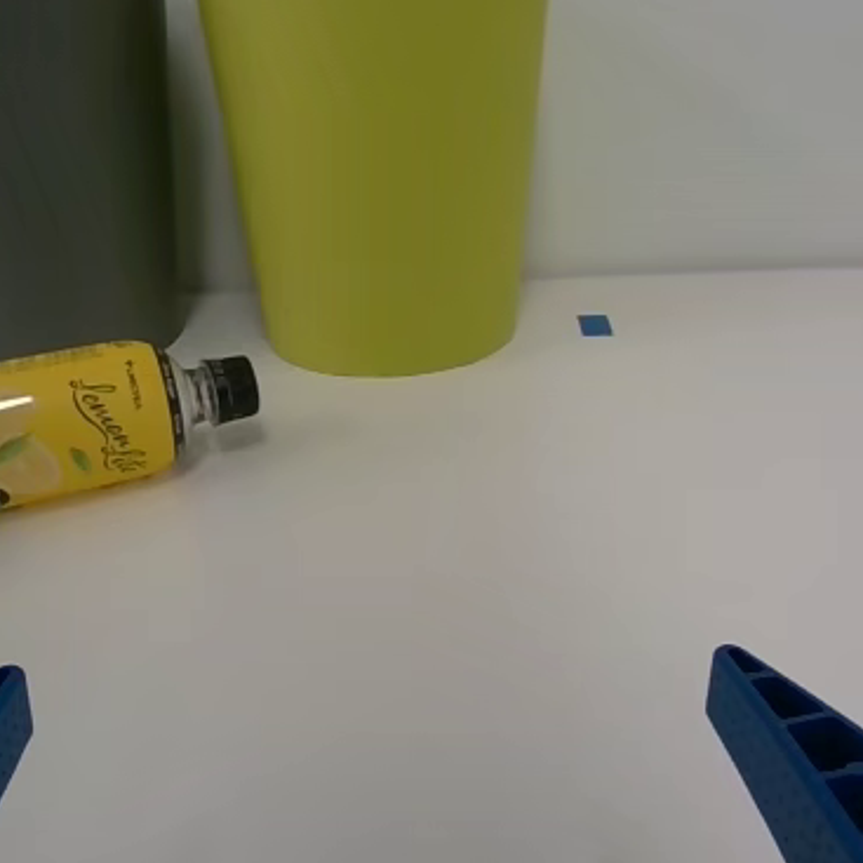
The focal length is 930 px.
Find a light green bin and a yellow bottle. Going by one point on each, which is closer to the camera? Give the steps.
Light green bin: pixel (382, 132), depth: about 45.7 cm
Yellow bottle: pixel (12, 443), depth: about 38.3 cm
Depths: 38.3 < 45.7
Closer: yellow bottle
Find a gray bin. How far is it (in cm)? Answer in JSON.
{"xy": [12, 146], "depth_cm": 47.8}
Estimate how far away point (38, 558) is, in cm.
37.6
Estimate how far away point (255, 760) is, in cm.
27.1
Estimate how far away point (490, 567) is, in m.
0.354
